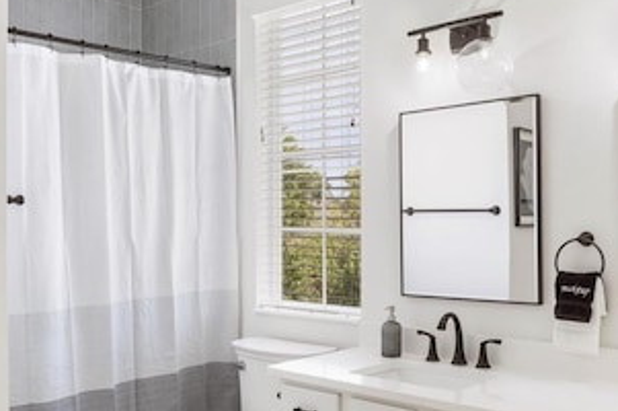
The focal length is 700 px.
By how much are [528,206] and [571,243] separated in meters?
0.20

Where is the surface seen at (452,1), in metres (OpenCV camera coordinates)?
(0.55, -0.78, 2.69)

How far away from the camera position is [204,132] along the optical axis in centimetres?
342

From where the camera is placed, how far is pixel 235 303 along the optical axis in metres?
3.49

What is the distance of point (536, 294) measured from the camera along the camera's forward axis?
2446 millimetres

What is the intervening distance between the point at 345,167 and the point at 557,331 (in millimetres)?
1209

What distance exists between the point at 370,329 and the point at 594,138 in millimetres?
1175

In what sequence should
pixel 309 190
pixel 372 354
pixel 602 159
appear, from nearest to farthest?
pixel 602 159, pixel 372 354, pixel 309 190

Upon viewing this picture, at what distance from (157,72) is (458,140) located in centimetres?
146

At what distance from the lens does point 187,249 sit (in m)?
3.34

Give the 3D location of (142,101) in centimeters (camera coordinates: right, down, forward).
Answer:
(-76, -47, 320)

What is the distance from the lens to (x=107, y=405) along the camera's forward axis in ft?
9.90

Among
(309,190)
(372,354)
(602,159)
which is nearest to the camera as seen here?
(602,159)

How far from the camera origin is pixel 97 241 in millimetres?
3027

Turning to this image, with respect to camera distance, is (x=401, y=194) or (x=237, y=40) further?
(x=237, y=40)

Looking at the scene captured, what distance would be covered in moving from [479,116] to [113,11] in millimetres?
2289

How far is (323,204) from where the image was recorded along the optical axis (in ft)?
10.6

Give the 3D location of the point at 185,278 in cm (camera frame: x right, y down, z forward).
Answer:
(-59, 35, 333)

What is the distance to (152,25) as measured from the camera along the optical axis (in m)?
3.97

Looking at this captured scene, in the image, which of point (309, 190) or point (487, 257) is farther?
point (309, 190)

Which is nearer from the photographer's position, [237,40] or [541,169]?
[541,169]

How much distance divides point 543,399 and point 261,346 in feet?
4.60

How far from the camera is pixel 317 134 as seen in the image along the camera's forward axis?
327cm
